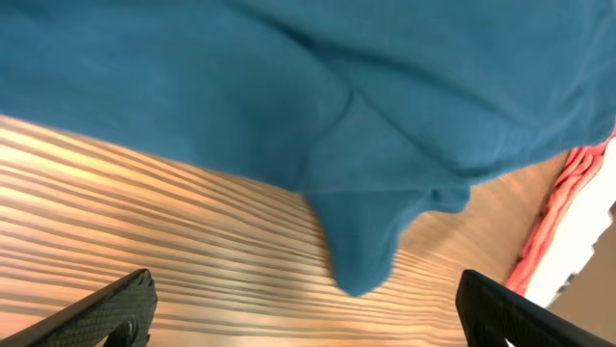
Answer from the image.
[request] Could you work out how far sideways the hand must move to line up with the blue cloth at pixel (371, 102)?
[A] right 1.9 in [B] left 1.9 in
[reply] A
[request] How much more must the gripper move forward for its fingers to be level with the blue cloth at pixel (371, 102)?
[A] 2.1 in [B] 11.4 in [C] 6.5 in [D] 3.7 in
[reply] C
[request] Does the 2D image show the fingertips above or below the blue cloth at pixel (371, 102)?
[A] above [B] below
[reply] B
